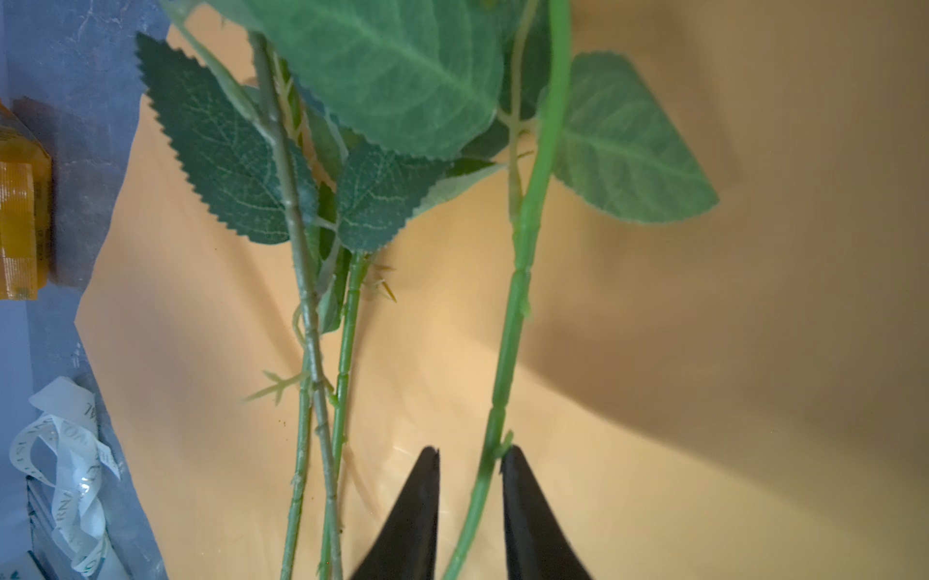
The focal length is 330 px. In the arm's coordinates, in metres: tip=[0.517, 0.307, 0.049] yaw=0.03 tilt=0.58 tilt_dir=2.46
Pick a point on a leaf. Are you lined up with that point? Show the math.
Leaf: at (624, 160)
Spot straight below the gripper: (496, 423)
Offset right in the image ≈ 0.038 m
Offset up in the image ≈ 0.080 m
Image right, in the arm's axes = (cos(yaw), sin(yaw)) = (cos(0.03), sin(0.03)) = (1.000, 0.030)
Image up, in the arm's axes = (-sin(yaw), cos(yaw)) = (-0.030, 1.000)
Move = offset right × image right + offset up × image up = 0.038 × (1.000, 0.030) + 0.080 × (-0.030, 1.000) = (0.036, 0.081) m
New position = tip + move = (0.517, 0.307) + (0.036, 0.081) = (0.553, 0.388) m
Length of the move = √(0.036² + 0.081²) = 0.089 m
Lined up (within 0.02 m)? 0.089 ≥ 0.02, so no
